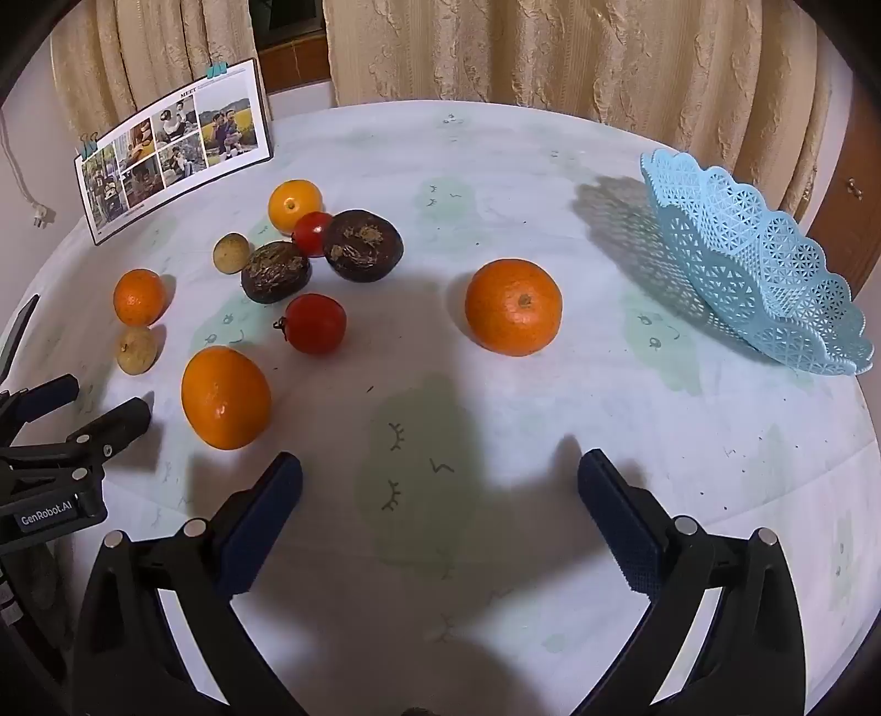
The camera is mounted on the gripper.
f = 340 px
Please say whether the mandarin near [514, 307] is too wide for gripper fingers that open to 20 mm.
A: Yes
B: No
A
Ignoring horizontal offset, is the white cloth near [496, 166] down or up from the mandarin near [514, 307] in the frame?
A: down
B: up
B
